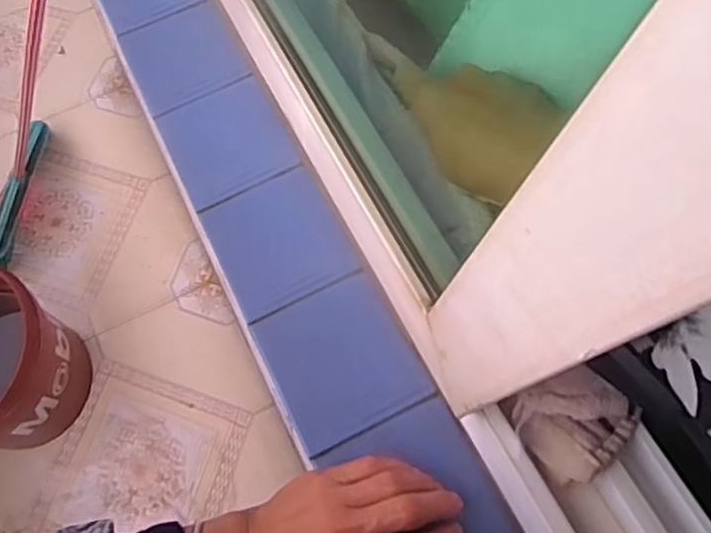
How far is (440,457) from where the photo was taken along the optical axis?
0.426m

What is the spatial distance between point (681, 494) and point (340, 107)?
285mm

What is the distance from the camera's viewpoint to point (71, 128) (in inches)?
58.93

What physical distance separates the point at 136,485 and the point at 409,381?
99.1 centimetres

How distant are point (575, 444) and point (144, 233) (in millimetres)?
1196

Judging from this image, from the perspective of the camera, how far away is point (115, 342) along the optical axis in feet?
4.336

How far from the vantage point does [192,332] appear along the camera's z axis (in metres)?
1.342

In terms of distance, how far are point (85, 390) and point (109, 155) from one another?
25.31 inches

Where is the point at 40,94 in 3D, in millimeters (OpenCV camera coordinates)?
(-874, -475, 1571)

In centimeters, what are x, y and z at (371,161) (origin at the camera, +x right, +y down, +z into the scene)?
(0.8, -6.5, 37.6)

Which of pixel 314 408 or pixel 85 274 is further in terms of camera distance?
pixel 85 274

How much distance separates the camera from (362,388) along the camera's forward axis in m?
0.442

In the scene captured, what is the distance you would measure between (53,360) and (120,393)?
0.249m

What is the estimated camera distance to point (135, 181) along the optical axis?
1.414m

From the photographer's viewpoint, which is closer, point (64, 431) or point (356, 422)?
point (356, 422)

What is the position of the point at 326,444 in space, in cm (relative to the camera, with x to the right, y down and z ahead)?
(-2.2, 11.6, 42.7)

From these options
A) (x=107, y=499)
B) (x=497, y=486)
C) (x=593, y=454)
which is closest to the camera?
(x=593, y=454)

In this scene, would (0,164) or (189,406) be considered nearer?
(189,406)

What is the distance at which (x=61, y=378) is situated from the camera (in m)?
1.109

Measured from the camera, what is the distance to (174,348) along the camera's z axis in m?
1.333

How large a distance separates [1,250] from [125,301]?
29.1 cm

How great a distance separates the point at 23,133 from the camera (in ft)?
3.357

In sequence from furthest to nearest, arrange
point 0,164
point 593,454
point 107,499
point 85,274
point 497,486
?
1. point 0,164
2. point 85,274
3. point 107,499
4. point 497,486
5. point 593,454
